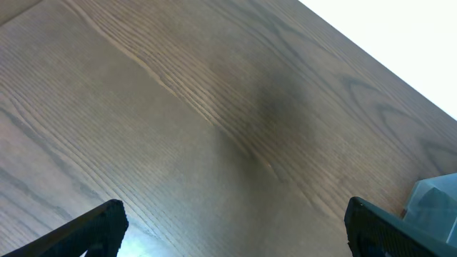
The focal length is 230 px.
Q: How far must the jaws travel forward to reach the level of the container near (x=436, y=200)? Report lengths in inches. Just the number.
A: 8.3
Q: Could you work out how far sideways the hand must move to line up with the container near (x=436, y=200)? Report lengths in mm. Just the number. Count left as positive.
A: -332
